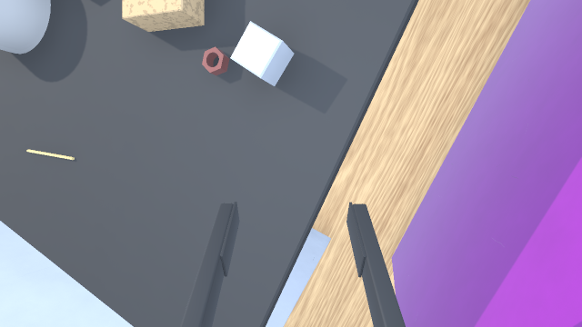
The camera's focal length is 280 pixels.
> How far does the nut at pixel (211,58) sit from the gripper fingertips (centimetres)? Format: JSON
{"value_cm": 17.0}
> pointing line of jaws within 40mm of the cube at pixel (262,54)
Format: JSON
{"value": false}
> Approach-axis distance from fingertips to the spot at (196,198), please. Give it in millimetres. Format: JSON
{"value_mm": 92}
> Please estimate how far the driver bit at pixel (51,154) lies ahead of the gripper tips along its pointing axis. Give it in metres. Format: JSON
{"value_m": 0.158}
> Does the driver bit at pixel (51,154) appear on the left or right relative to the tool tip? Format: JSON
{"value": "left"}
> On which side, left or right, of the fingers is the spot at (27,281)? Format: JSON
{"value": "left"}
